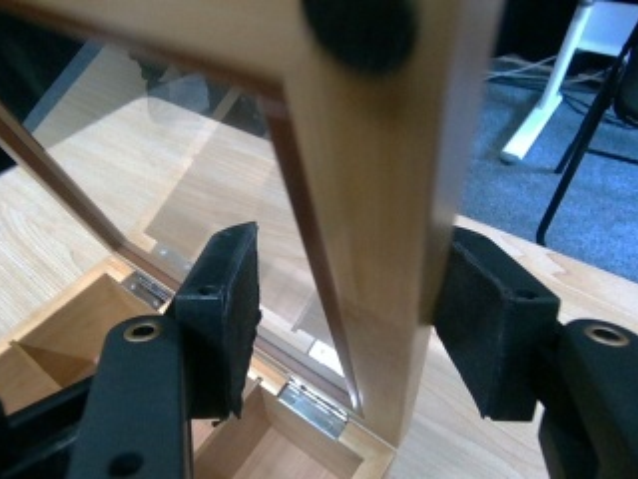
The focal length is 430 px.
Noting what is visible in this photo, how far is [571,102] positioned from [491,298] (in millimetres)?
1854

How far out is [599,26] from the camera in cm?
140.1

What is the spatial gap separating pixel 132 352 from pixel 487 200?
1.363 metres

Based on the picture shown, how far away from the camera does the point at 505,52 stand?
185.6 cm

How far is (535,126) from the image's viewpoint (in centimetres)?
148.9

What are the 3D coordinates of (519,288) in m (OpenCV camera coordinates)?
(0.034, 0.008, 0.075)

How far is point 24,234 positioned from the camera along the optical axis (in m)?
0.420

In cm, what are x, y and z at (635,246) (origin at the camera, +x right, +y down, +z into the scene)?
(83.3, 1.8, 116.8)

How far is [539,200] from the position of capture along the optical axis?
1.306 meters

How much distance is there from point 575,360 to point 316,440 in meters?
0.201

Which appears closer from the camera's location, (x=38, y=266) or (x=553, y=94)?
(x=38, y=266)

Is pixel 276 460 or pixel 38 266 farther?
pixel 38 266

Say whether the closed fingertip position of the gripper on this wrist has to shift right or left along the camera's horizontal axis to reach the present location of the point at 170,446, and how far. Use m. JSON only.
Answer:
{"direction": "left", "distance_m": 0.021}

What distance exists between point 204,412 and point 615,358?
0.218ft

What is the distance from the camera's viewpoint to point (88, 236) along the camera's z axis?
416mm

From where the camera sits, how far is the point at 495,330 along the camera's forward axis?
0.076 metres

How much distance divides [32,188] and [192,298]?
0.500 m

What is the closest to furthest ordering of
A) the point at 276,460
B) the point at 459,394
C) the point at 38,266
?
the point at 276,460 < the point at 459,394 < the point at 38,266

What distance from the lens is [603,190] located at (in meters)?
1.315

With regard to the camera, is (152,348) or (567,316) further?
(567,316)

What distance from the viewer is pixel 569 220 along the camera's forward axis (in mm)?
1237

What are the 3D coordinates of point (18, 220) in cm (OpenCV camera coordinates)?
(-31.1, -2.0, 43.5)

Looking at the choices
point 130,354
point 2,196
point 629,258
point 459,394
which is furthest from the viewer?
point 629,258

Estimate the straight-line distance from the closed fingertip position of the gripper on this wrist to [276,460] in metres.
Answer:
0.209

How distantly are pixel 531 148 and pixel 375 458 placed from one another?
4.889 feet

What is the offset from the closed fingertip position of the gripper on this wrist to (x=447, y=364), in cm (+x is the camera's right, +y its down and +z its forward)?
(9.0, 8.6, 21.1)

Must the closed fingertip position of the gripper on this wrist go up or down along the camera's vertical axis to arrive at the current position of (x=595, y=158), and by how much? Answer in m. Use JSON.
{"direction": "up", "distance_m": 0.265}
